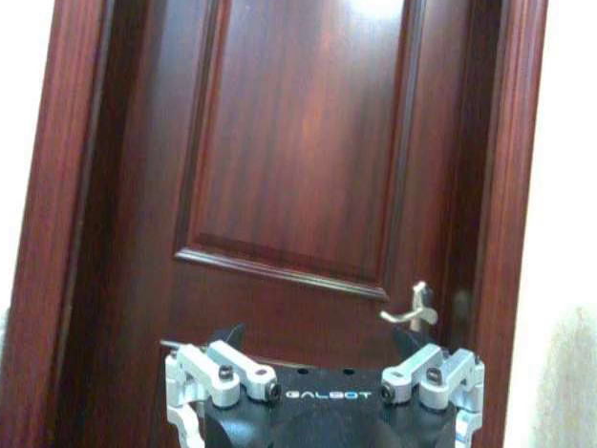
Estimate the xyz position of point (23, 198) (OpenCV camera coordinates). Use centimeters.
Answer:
(-42.7, -3.0, 48.7)

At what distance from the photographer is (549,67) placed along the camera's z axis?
1.949 ft

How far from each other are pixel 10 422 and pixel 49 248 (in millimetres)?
194

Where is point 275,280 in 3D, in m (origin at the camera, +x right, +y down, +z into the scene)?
(-0.046, 0.083, 0.613)

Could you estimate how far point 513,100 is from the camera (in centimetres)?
56.7

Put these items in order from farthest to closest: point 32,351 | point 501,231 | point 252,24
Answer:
point 252,24
point 501,231
point 32,351

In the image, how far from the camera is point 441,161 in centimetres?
66.3

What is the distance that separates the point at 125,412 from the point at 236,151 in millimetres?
420

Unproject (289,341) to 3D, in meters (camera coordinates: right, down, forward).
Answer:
(-0.018, 0.174, 0.612)

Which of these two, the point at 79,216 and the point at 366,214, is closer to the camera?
the point at 79,216

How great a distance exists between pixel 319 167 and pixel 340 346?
0.896 feet

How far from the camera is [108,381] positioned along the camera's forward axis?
1.871 ft

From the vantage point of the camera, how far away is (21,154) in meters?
0.490

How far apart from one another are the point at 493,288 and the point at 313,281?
1.064ft

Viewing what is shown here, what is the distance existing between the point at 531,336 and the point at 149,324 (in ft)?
2.336

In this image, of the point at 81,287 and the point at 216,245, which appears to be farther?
the point at 216,245

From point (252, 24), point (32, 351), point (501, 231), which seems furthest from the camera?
point (252, 24)

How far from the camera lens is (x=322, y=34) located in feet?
2.124

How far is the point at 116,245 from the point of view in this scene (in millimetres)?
579

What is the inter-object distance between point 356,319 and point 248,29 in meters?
0.489

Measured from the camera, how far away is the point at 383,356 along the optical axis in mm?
626

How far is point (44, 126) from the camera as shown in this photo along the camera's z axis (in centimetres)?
48.0
